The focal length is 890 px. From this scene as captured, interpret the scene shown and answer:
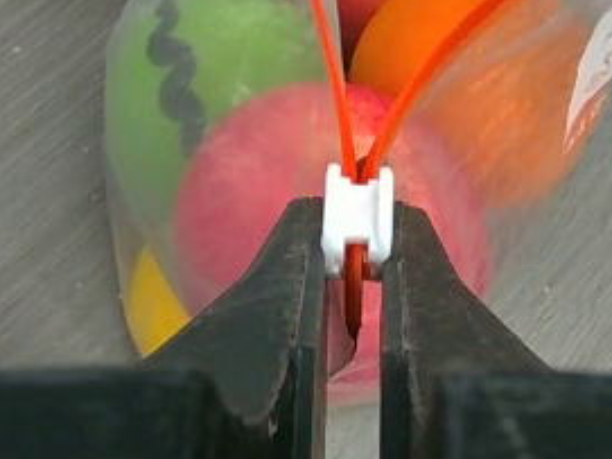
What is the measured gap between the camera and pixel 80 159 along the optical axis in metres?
0.367

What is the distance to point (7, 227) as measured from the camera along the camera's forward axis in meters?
0.356

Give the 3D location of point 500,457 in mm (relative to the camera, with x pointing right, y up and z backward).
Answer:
(7, -8, -34)

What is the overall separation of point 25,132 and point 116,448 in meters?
0.352

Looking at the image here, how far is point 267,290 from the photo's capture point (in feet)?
0.345

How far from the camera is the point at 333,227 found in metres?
0.120

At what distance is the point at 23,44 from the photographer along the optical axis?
375mm

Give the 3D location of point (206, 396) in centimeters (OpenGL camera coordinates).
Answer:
(-0.4, -0.7, -4.2)

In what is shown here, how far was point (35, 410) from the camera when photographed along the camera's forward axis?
3.5 cm

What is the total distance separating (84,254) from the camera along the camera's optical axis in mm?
358

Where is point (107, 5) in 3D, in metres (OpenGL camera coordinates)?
(-0.087, 0.098, -0.386)

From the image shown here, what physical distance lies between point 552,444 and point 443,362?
0.167ft

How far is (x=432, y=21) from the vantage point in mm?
249

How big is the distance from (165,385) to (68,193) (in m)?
0.338

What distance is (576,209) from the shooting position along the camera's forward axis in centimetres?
40.1
